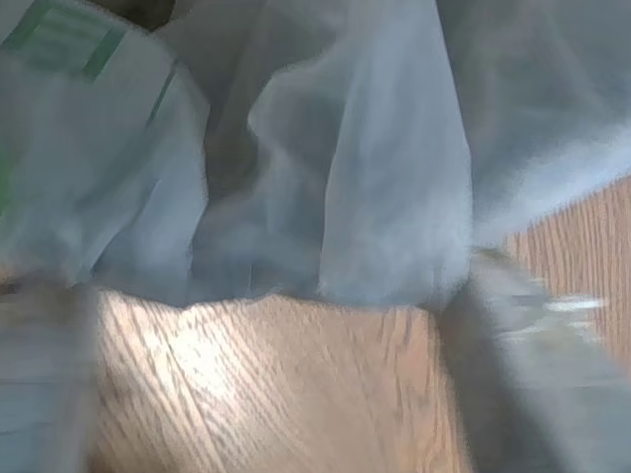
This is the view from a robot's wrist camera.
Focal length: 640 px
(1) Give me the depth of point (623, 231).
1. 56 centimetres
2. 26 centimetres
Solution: 1. 56 centimetres
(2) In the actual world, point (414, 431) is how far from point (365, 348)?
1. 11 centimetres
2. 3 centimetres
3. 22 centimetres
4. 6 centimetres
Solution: 1. 11 centimetres
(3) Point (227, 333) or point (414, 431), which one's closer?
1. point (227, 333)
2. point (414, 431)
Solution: 1. point (227, 333)
